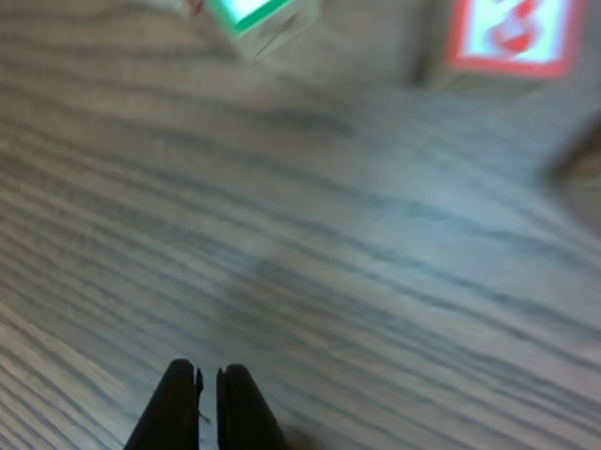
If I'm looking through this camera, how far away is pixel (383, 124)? 6.9 inches
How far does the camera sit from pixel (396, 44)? 6.9 inches
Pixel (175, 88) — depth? 6.9 inches
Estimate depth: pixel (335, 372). 7.0 inches
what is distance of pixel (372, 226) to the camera 6.9 inches
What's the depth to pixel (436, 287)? 6.9 inches
